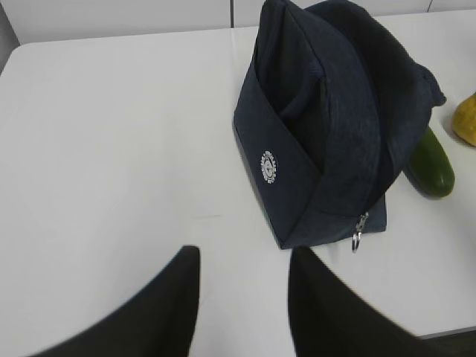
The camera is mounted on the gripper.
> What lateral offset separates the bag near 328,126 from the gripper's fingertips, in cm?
Right by 6.2 cm
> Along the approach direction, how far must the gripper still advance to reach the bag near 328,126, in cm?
15.6 cm
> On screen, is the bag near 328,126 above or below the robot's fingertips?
Above
